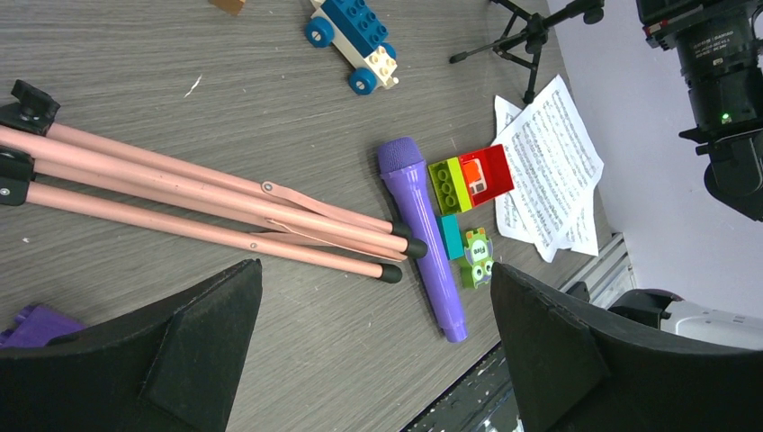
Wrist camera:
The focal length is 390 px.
Along the camera's viewing axis, the purple mic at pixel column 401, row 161 is 39.1 cm out.
Centering the tool tip on the purple mic calls for a sideways translation of 2.3 cm to the right.
